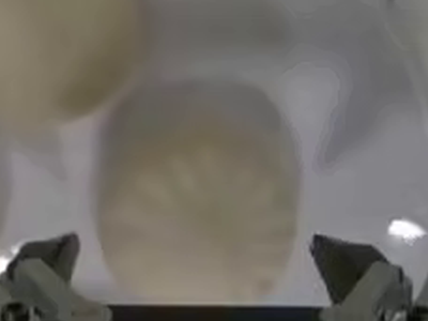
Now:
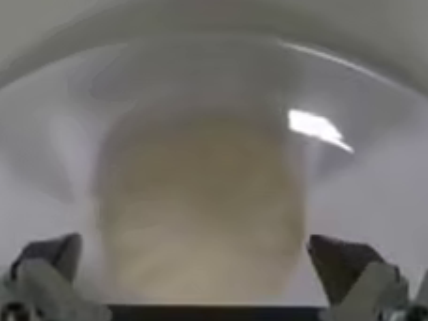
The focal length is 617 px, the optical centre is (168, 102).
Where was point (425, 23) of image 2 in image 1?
out of view
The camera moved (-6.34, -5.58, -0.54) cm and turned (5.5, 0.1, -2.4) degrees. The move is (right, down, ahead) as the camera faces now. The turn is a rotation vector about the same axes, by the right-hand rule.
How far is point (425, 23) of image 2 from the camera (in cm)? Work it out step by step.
In image 1: out of view, so can't triangulate
Depth by eye ≈ 27.3 cm
